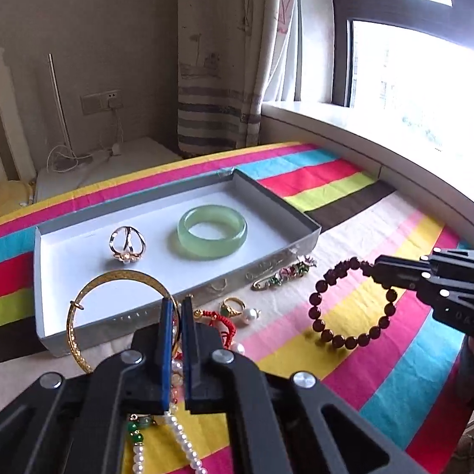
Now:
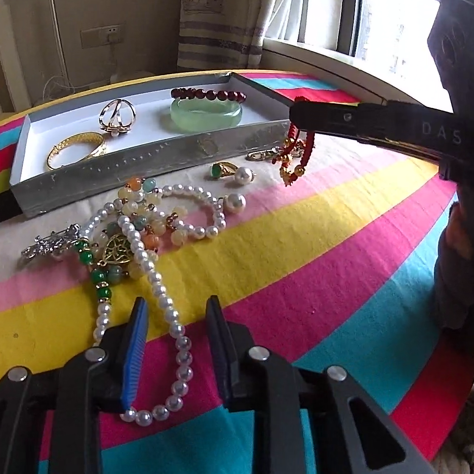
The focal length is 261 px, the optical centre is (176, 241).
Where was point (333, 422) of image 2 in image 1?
on the gripper
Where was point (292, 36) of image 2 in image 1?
[289, 95]
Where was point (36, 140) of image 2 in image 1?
[48, 254]
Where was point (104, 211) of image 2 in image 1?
hidden
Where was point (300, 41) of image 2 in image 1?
[296, 99]
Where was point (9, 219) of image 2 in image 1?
[36, 353]
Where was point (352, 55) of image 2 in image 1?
[347, 105]
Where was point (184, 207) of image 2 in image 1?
hidden
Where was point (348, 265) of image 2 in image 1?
[337, 392]
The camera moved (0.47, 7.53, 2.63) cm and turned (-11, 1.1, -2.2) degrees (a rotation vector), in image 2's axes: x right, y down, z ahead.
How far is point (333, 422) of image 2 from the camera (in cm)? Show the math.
Match in image 1: it moves with the camera, so can't triangulate
Depth ≈ 4.7 cm
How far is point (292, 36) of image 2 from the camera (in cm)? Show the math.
Match in image 1: (289, 95)
Lens distortion: too large to triangulate
Depth ≈ 60.0 cm
